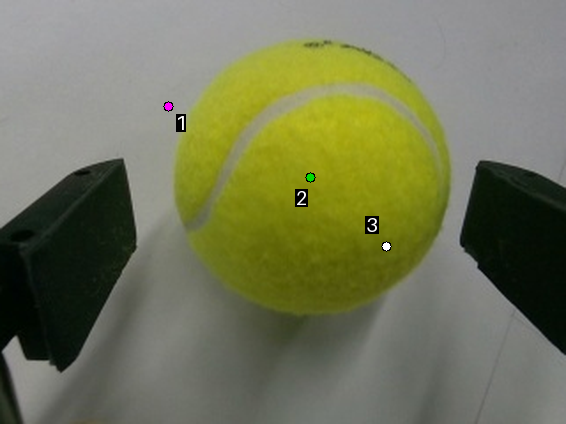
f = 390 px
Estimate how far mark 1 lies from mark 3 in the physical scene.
98 mm
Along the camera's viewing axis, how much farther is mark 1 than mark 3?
63 mm
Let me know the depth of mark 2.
67 mm
